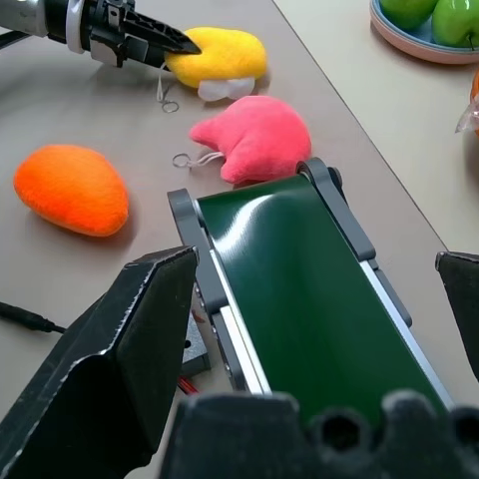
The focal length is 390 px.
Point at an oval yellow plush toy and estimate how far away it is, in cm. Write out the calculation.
Location: (231, 62)
Edge pixels: (166, 63), (265, 63)
Span in pixels = 265 - 166 = 99 px
Actual span ≈ 10.2 cm
Distance from the camera = focal length · actual span / span in pixels = 390 · 10.2 / 99 = 40.2 cm
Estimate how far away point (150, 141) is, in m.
0.38
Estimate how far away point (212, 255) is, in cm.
24.9
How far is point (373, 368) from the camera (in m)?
0.22
